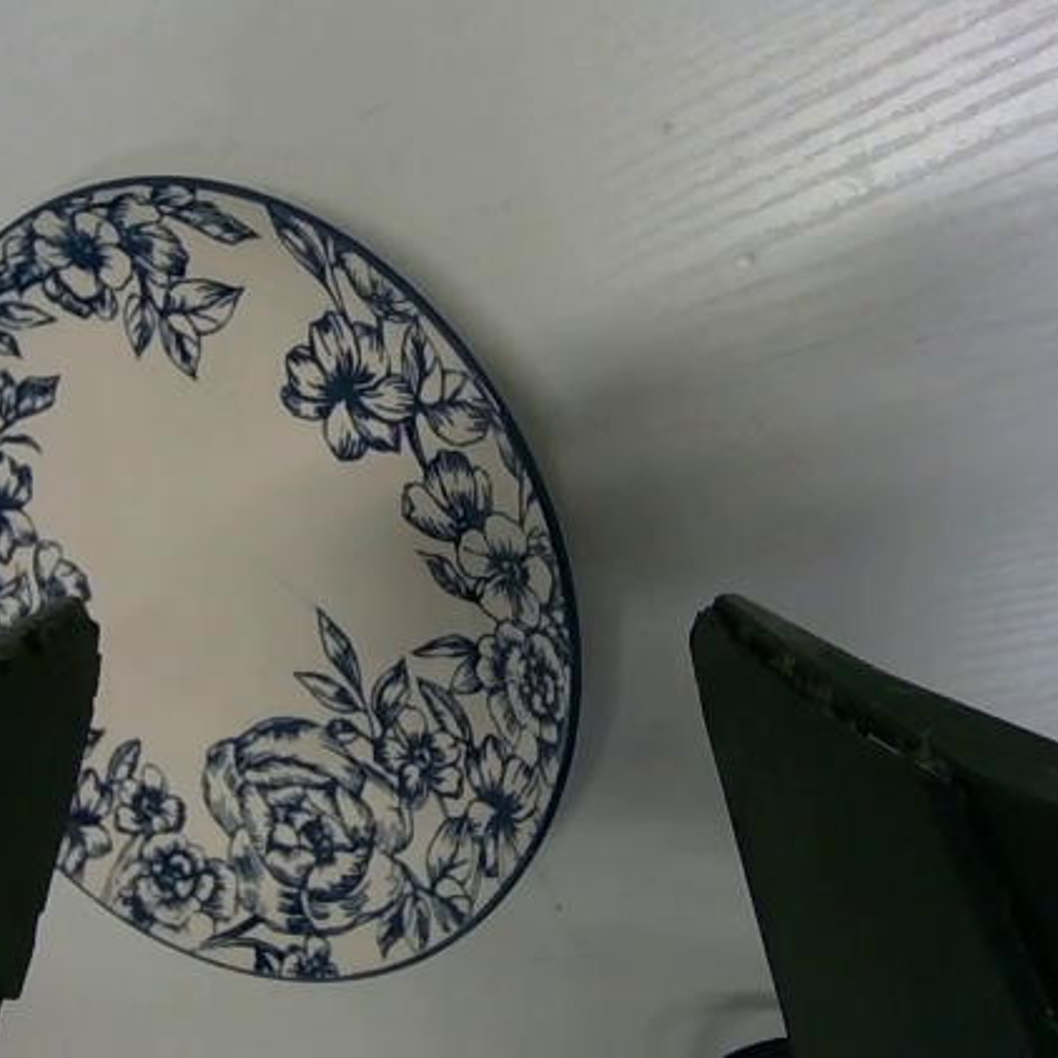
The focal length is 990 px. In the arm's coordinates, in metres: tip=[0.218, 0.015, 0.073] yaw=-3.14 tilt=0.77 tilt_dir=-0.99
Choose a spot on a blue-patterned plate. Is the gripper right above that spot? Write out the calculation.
Blue-patterned plate: at (184, 412)
Spot straight below the gripper: (539, 513)
Gap right in the image ≈ -0.103 m
Gap up in the image ≈ 0.012 m
Image right, in the arm's axes = (cos(yaw), sin(yaw)) = (cos(-3.14), sin(-3.14)) = (-1.000, -0.002)
Image up, in the arm's axes = (-sin(yaw), cos(yaw)) = (0.002, -1.000)
Move = gap right * image right + gap up * image up = -0.103 * (-1.000, -0.002) + 0.012 * (0.002, -1.000) = (0.103, -0.012) m
New position = tip + move = (0.218, 0.015) + (0.103, -0.012) = (0.321, 0.003) m
Distance to move = sqrt(0.103^2 + (-0.012)^2) = 0.104 m
Lined up (within 0.02 m)? 0.104 >= 0.02, so no
